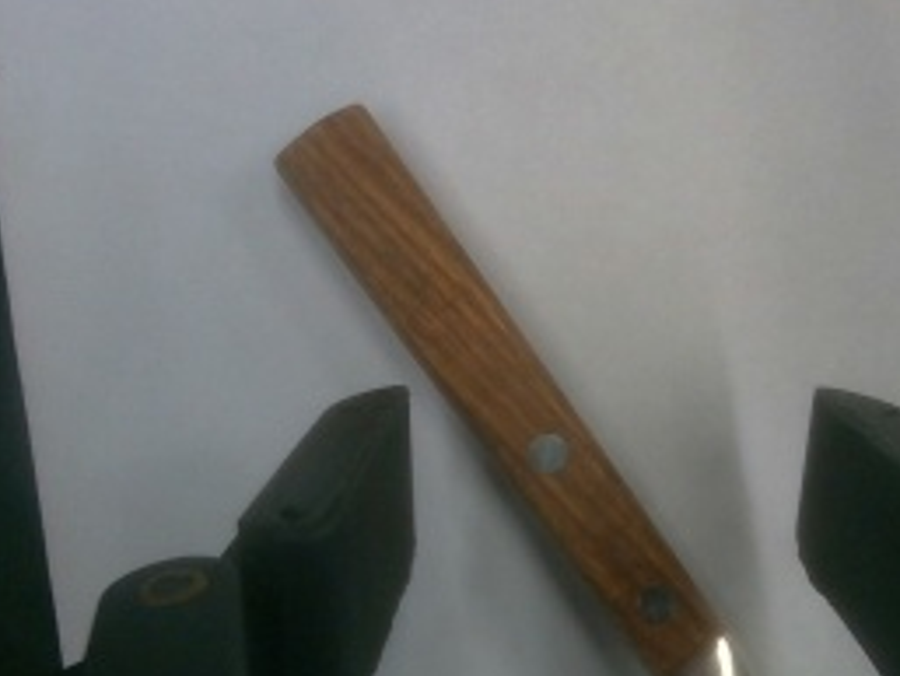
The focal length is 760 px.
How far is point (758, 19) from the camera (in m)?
0.131
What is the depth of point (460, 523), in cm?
12.7
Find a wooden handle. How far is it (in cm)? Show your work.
Location: (344, 173)
Opposite edges: (312, 127), (691, 657)
Size in the image = sqrt((691 - 312)**2 + (657 - 127)**2) = 652 px
Real size ~ 10.2 cm
Depth = focal length * real size / size in the image = 760 * 10.2 / 652 = 11.9 cm
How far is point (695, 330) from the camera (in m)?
0.129
